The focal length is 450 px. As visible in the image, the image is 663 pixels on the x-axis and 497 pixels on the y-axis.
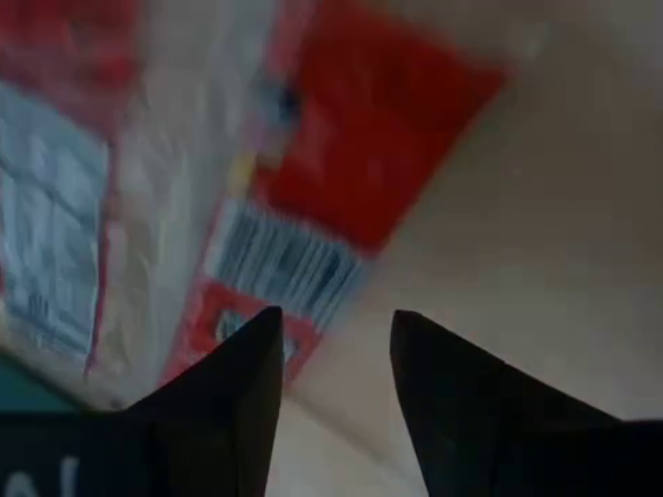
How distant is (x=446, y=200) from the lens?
108mm

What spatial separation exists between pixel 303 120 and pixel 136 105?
49 millimetres

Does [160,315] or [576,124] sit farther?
[160,315]

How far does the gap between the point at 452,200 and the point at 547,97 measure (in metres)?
0.029

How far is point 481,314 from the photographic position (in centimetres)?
12.0

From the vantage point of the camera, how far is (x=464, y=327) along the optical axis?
0.124m

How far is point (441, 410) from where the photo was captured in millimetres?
78

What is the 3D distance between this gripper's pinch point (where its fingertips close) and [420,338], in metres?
0.027

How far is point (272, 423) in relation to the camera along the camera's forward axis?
87mm

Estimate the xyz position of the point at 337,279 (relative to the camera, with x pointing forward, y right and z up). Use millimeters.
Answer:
(129, 2, -9)

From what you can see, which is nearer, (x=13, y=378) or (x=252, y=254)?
(x=252, y=254)

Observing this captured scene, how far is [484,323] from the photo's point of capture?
0.121 metres

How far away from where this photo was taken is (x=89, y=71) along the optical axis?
11.8 cm

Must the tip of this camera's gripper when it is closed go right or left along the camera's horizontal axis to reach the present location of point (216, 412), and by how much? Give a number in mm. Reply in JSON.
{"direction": "left", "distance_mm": 18}

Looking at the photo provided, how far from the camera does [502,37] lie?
0.087m

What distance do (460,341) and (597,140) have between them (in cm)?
4.8

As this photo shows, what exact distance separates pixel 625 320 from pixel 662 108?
49 millimetres

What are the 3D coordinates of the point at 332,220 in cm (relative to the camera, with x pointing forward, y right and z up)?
(11.9, 0.0, 0.7)

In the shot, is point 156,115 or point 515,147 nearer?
point 515,147

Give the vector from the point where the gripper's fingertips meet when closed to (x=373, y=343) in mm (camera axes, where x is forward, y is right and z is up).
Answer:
(28, 9, -9)

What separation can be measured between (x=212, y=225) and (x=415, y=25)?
78 mm

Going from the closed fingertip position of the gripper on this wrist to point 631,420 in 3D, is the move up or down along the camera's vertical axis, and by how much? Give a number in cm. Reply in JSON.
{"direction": "down", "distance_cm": 2.5}

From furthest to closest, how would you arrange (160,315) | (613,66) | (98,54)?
(160,315)
(98,54)
(613,66)

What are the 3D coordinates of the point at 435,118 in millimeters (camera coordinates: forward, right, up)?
(98, 22, 28)

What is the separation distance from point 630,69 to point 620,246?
37mm

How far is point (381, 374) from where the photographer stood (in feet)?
0.472

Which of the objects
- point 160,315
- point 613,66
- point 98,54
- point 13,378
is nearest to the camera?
point 613,66
